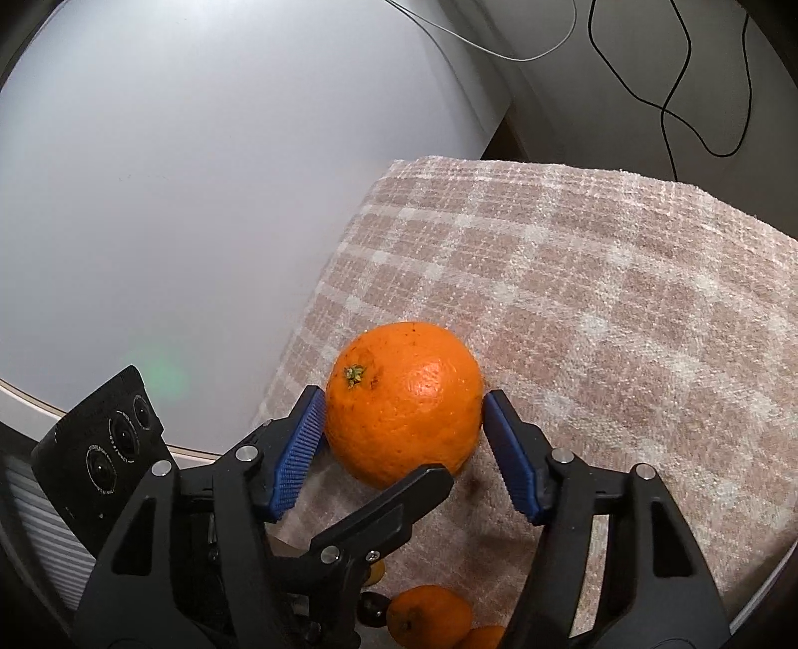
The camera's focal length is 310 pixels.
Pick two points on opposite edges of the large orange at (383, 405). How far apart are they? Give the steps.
Physical size: about 5.9 cm
Opposite edges: (327, 405), (481, 405)
Size in pixels = 481 - 327 = 154 px
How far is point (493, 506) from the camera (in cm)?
11.4
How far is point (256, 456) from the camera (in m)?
0.070
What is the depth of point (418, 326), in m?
0.120
